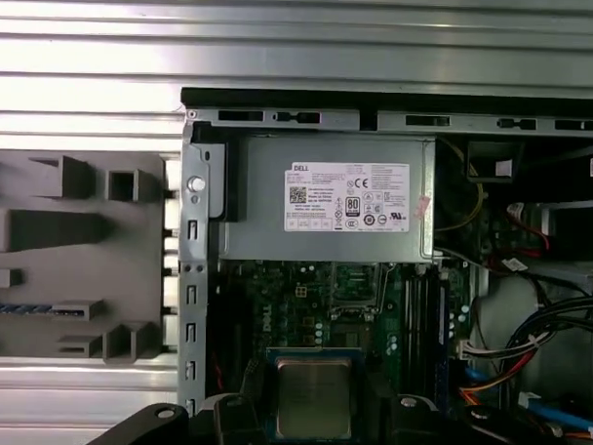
Let me know the depth of the cpu at (313, 398).
[A] 1439 mm
[B] 149 mm
[C] 318 mm
[D] 676 mm
Answer: [B] 149 mm
Let me know the depth of the spot at (397, 302).
[A] 696 mm
[B] 386 mm
Answer: [B] 386 mm
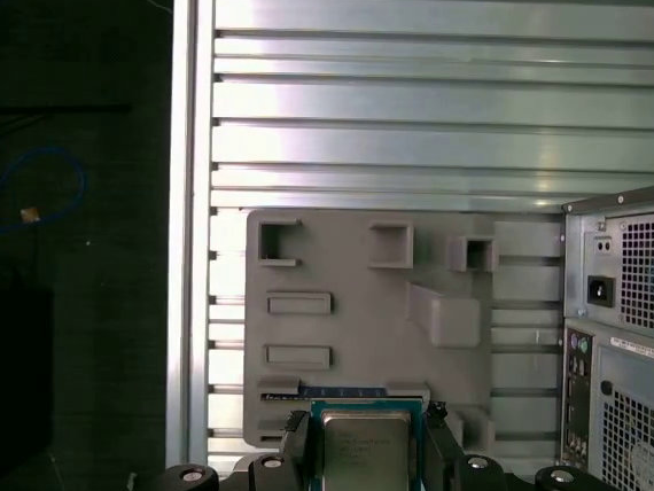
Let me know the depth of the table at (430, 108).
[A] 411 mm
[B] 601 mm
[C] 879 mm
Answer: [A] 411 mm
Let me know the depth of the cpu at (364, 460).
[A] 287 mm
[B] 148 mm
[C] 76 mm
Answer: [B] 148 mm
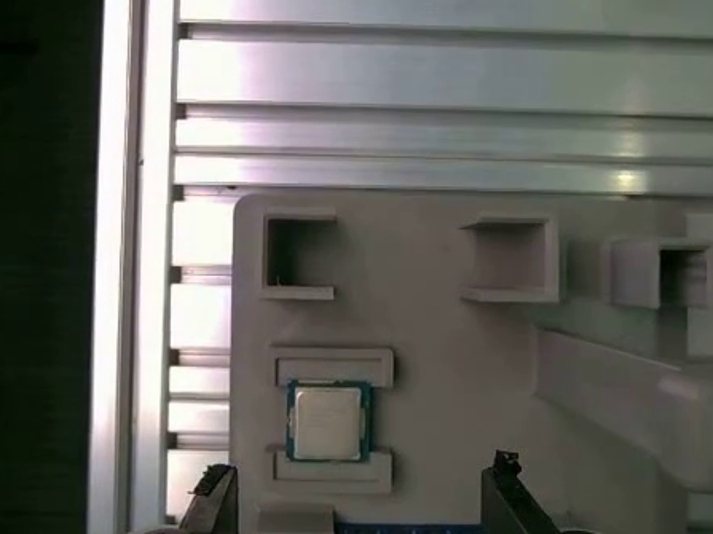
Let me know the depth of the grey tray at (452, 373).
[A] 305 mm
[B] 141 mm
[C] 65 mm
[D] 30 mm
Answer: [A] 305 mm
Let me know the depth of the cpu at (327, 423).
[A] 287 mm
[B] 139 mm
[C] 67 mm
Answer: [A] 287 mm
